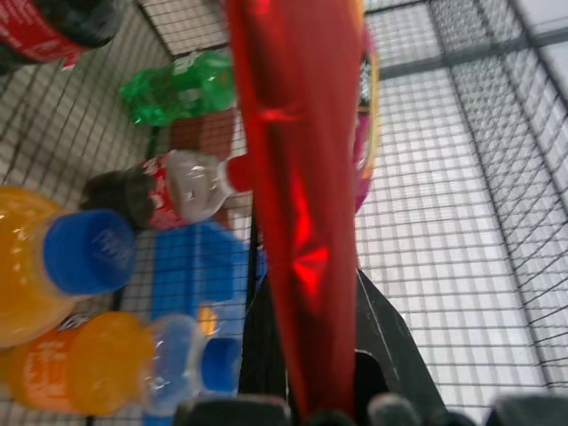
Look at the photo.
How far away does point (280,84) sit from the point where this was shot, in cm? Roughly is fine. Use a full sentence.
Point (280,84) is at a depth of 6 cm.

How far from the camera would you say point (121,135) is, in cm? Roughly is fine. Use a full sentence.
The estimated depth of point (121,135) from the camera is 37 cm.

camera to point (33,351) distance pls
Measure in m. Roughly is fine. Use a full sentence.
Point (33,351) lies at roughly 0.21 m from the camera.

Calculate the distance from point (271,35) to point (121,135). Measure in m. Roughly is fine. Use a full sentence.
Taking depth into account, point (271,35) and point (121,135) are 0.36 m apart.

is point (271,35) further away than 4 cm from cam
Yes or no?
Yes

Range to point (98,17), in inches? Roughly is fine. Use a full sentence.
Point (98,17) appears at a camera distance of 7 in.

